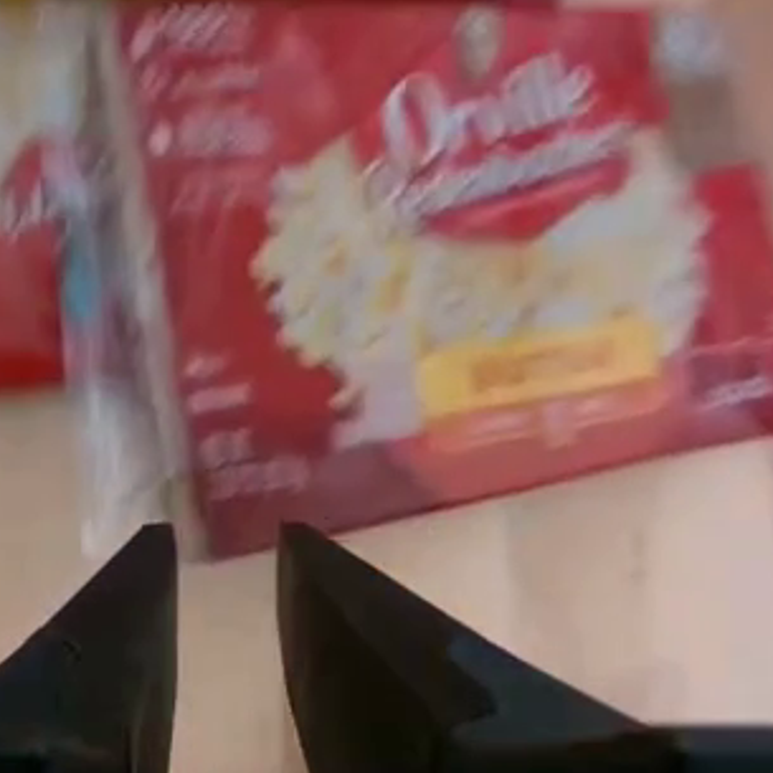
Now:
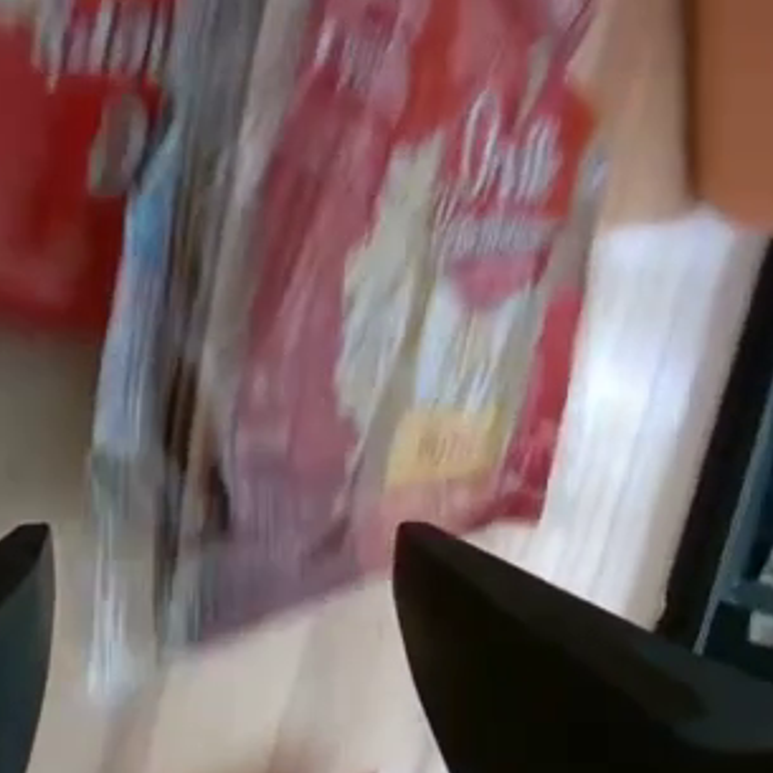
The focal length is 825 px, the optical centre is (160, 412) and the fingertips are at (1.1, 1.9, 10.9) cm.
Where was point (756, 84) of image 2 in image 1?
out of view
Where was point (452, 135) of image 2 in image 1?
[364, 132]
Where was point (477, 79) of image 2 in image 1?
[385, 79]
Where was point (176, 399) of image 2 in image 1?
[142, 396]
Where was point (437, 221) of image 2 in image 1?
[377, 197]
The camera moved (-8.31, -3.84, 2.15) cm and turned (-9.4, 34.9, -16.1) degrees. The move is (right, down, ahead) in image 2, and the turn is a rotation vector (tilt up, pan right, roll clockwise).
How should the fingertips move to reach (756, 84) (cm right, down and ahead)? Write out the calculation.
Match in image 1: out of view, so can't triangulate
Depth by eye ≈ 25.9 cm
Right of the camera ≈ 19.0 cm
Down from the camera ≈ -10.5 cm
From the fingertips = (right, down, depth) − fingertips = (19.0, -10.5, 25.9) − (1.1, 1.9, 10.9) = (17.9, -12.4, 15.0) cm
Between the fingers? no
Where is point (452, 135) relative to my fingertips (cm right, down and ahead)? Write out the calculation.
Match in image 1: (364, 132)
Lens distortion: small
Corrected for the turn = (364, 132) rotated by (9.4, -34.9, 16.1) degrees = (-54, -35)
Disparity in x = -54 − 452 = -506 px
Pixels from centre = -54 − 160 = -214 px
Depth = (focal length × move right − pixels from centre × move ahead) ÷ disparity = (825 × (-8.31) − (-214) × 2.15) ÷ (-506) = (-6855.75 − (-460.1)) ÷ (-506) = -6395.65 ÷ (-506) = 12.6 cm
Right of the camera = (x − centre x) × depth ÷ focal length = (452 − 160) × 12.6 ÷ 825 = 4.5 cm
Down from the camera = (y − centre y) × depth ÷ focal length = (135 − 412) × 12.6 ÷ 825 = -4.2 cm
From the fingertips = (right, down, depth) − fingertips = (4.5, -4.2, 12.6) − (1.1, 1.9, 10.9) = (3.4, -6.1, 1.7) cm
Between the fingers? no
